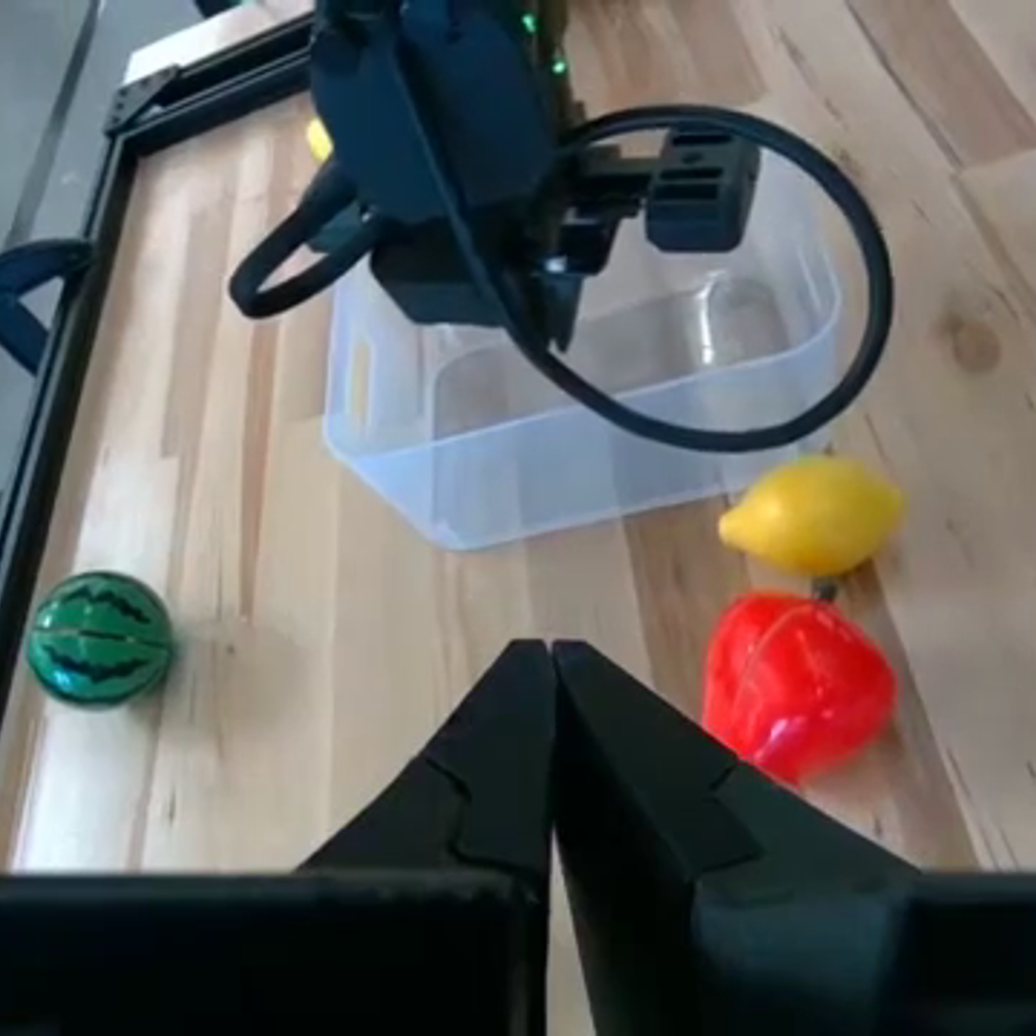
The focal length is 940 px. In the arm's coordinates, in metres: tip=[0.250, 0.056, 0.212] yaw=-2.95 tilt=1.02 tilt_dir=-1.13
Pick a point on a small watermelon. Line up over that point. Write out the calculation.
Small watermelon: at (99, 634)
Going straight down, the gripper lands at: (791, 998)
Error right in the picture ≈ -0.255 m
Error up in the picture ≈ 0.148 m
Picture right, in the arm's axes = (cos(yaw), sin(yaw)) = (cos(-2.95), sin(-2.95)) = (-0.982, -0.190)
Picture up, in the arm's axes = (-sin(yaw), cos(yaw)) = (0.190, -0.982)
Move = error right * picture right + error up * picture up = -0.255 * (-0.982, -0.190) + 0.148 * (0.190, -0.982) = (0.279, -0.097) m
Target = tip + move = (0.250, 0.056) + (0.279, -0.097) = (0.529, -0.041) m
Length of the move = sqrt(0.279^2 + (-0.097)^2) = 0.295 m
Lined up before the move (within 0.02 m)? 0.295 >= 0.02, so no
